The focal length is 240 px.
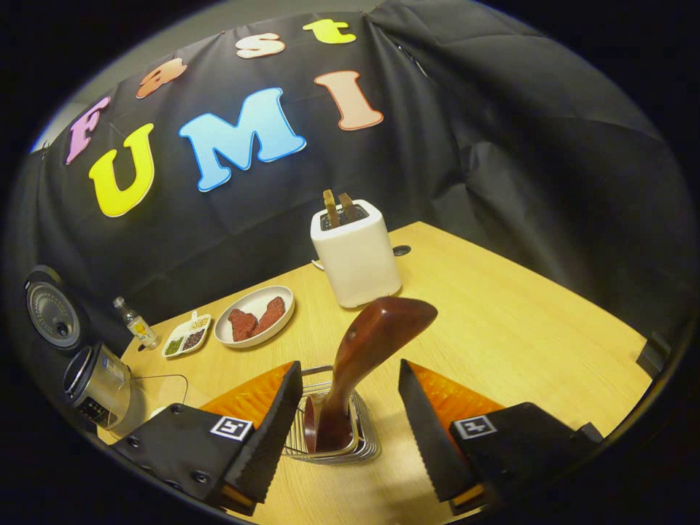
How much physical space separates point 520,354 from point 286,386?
27.9 cm

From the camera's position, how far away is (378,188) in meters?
0.796

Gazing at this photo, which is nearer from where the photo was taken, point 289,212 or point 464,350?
point 464,350

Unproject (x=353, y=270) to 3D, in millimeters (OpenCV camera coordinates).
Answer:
(6, 16, 388)

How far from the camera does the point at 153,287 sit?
614mm

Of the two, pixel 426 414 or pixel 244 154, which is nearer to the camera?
pixel 426 414

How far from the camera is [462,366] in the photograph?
237mm

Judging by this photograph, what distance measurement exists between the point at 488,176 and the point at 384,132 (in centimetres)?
42.2

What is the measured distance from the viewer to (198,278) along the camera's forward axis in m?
0.692

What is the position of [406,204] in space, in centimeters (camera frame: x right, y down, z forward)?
(21.8, -25.4, 85.4)

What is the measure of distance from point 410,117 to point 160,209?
978mm

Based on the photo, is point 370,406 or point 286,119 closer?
point 370,406

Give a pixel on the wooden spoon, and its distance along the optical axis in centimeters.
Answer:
(363, 357), 9.6 centimeters

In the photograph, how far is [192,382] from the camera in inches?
12.57

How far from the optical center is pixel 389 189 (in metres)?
0.809

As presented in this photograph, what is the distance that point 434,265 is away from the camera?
1.572 feet

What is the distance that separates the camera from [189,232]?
63.3 cm

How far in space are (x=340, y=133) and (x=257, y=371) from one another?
31.63 inches
